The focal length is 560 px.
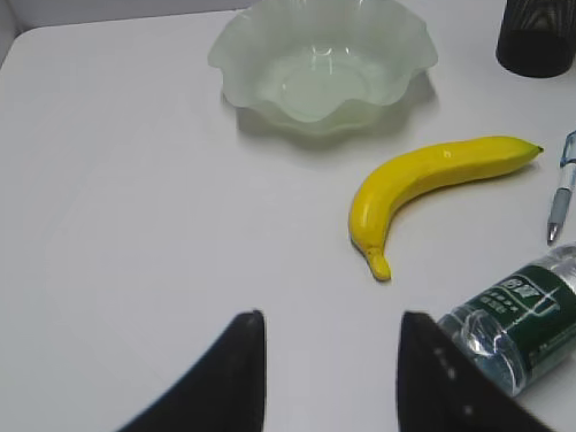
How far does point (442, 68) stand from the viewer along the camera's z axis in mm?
582

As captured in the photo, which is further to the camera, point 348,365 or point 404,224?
point 404,224

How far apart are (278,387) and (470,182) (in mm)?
236

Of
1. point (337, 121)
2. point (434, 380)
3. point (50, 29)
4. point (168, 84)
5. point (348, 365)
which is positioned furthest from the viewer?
point (50, 29)

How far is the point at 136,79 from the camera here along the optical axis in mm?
608

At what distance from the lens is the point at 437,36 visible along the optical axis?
621 mm

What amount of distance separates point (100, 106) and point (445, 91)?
0.347 meters

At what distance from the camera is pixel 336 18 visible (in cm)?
60.0

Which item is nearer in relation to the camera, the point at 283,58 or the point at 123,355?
the point at 123,355

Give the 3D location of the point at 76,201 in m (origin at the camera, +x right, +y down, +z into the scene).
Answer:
(-0.179, -0.013, 0.494)

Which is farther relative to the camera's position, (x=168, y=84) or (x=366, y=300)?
(x=168, y=84)

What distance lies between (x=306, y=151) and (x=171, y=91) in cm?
17.0

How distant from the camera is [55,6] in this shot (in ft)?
2.209

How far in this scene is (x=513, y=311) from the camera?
0.326 meters

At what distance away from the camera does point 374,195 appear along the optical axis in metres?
0.434

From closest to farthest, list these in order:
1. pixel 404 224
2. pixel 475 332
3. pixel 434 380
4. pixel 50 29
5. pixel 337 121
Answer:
1. pixel 434 380
2. pixel 475 332
3. pixel 404 224
4. pixel 337 121
5. pixel 50 29

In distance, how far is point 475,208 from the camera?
1.485ft

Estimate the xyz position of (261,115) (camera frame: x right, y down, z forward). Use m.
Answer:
(-0.026, -0.098, 0.552)

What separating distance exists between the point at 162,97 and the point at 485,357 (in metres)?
0.411

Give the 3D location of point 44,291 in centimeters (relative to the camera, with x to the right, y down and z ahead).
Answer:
(-18.0, 5.6, 43.5)

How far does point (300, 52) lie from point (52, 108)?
26.0 cm

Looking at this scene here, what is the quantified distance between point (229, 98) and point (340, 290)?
204mm

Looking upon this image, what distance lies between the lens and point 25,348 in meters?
0.404
